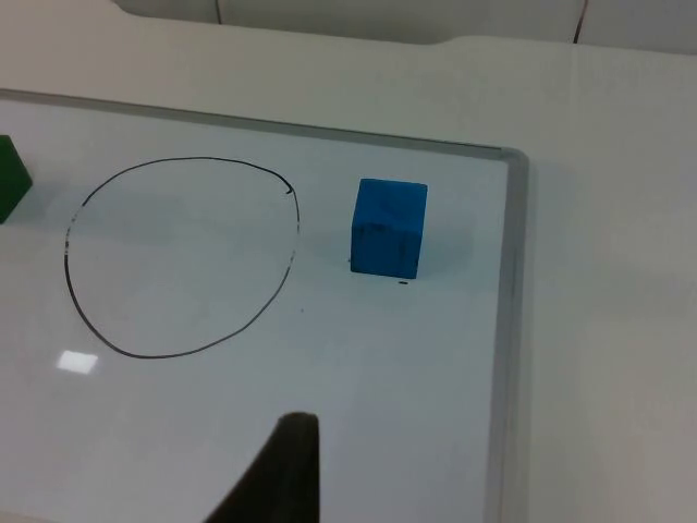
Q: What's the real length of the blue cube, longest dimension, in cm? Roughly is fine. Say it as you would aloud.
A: seven centimetres
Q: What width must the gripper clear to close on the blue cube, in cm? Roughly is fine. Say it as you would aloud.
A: five centimetres
